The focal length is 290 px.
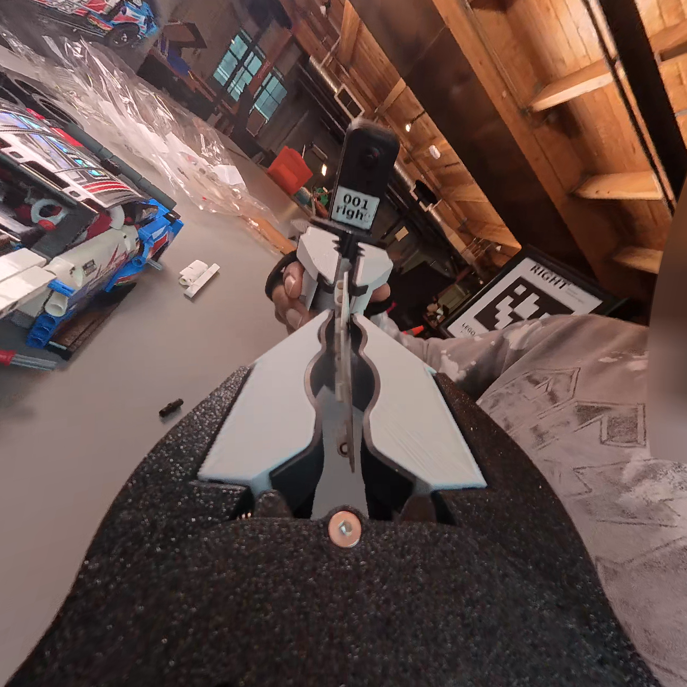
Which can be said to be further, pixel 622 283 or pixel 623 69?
pixel 622 283

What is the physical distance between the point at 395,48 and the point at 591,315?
410.4 cm

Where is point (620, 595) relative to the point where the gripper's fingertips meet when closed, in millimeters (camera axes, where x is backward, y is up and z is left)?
(-14, -160, -160)

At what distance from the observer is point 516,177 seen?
3.65m

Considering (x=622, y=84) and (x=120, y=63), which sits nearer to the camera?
(x=120, y=63)

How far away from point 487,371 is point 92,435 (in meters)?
0.40

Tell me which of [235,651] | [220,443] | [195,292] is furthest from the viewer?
[195,292]

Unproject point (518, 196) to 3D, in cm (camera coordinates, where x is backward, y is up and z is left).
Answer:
(-377.4, 192.3, -229.3)

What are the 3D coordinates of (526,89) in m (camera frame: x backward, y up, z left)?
(-3.230, 2.841, -2.047)

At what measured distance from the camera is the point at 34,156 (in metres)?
0.14

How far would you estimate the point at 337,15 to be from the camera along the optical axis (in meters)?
4.50

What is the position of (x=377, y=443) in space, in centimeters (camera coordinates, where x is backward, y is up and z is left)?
(-7.2, -2.5, -0.8)

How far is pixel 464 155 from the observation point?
3.52 m

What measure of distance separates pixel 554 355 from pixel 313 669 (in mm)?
368

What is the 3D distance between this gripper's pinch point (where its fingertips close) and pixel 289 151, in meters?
2.96

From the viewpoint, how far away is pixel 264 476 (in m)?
0.06

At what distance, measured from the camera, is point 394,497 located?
7.1 cm

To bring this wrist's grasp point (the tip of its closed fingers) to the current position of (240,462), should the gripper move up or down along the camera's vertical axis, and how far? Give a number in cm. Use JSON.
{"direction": "down", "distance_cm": 4.2}

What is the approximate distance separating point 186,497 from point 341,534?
0.03m

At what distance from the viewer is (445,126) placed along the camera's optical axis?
3.36 m

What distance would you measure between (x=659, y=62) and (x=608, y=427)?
11.206 ft

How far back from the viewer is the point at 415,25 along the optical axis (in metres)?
2.95

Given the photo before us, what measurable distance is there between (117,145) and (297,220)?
0.39 m

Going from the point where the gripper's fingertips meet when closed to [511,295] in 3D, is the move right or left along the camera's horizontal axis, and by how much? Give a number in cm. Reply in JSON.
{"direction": "right", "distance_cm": 42.2}

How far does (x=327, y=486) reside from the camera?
0.786ft

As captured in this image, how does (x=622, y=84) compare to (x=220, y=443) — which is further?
(x=622, y=84)

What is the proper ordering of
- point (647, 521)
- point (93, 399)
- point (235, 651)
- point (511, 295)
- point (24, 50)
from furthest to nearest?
point (511, 295), point (24, 50), point (647, 521), point (93, 399), point (235, 651)
